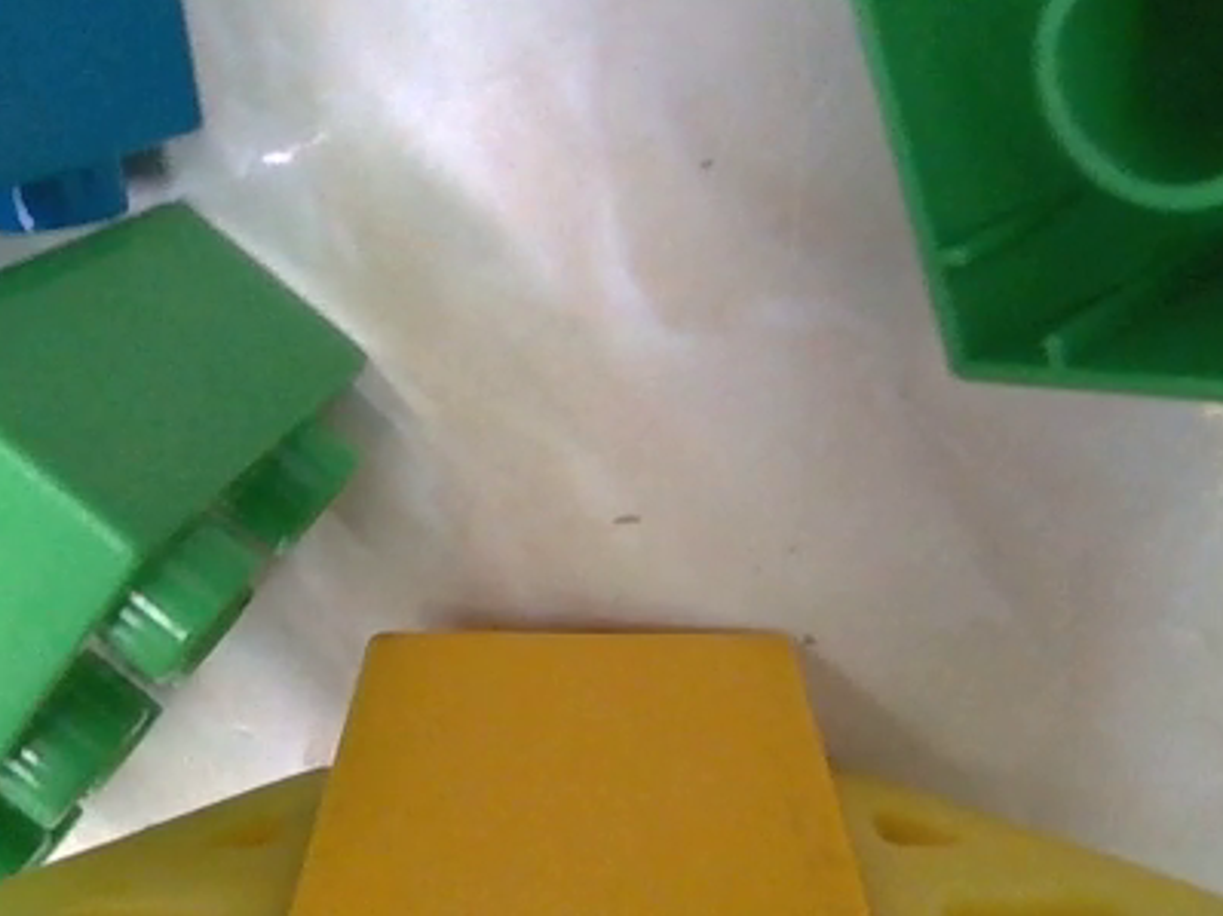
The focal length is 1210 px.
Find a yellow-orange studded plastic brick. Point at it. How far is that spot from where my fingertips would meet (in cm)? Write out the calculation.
Where the fingertips would meet: at (569, 832), depth ≈ 9.3 cm
Yellow-orange studded plastic brick: at (583, 877), depth ≈ 6.8 cm
Ahead = object depth − fingertip depth = 6.8 − 9.3 = -2.5 cm
Right of the fingertips ≈ 0.1 cm
Down from the fingertips ≈ -0.7 cm
Total distance = √(ahead² + right² + down²) = √((-2.5)² + 0.1² + (-0.7)²) = 2.6 cm
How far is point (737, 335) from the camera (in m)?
0.083
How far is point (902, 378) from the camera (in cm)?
8.2
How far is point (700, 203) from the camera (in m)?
0.081
